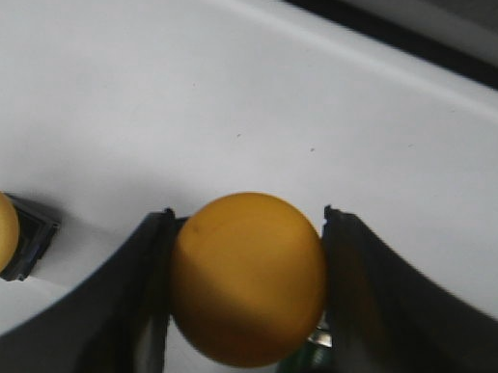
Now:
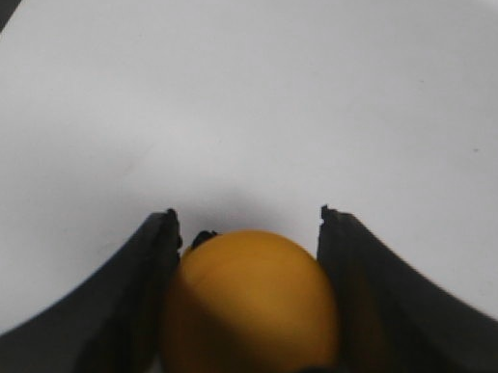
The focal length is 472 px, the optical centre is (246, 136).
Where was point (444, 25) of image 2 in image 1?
[213, 37]
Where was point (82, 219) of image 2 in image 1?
out of view
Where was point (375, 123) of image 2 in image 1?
[157, 121]
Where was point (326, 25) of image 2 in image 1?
[113, 45]
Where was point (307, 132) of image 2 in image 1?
[99, 133]
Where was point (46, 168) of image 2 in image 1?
out of view
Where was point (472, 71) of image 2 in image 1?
[237, 72]
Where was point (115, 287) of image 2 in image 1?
on the gripper
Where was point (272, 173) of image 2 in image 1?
[70, 169]
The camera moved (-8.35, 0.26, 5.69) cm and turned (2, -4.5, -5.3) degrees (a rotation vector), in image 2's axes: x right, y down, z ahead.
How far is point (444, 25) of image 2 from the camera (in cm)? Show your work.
Match in image 1: (213, 37)
Lens distortion: small
Without the rotation = (213, 37) rotated by (-2, 4.5, 5.3) degrees = (259, 53)
Disparity in x = 259 − 444 = -185 px
Pixels from centre = 259 − 246 = 13 px
Depth = (focal length × move right − pixels from centre × move ahead) / disparity = (472 × (-8.35) − 13 × 5.69) / (-185) = (-3941.2 − 73.97) / (-185) = -4015.17 / (-185) = 21.7 cm
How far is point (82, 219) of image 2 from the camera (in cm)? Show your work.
Match in image 1: out of view, so can't triangulate
Depth ≈ 17.9 cm
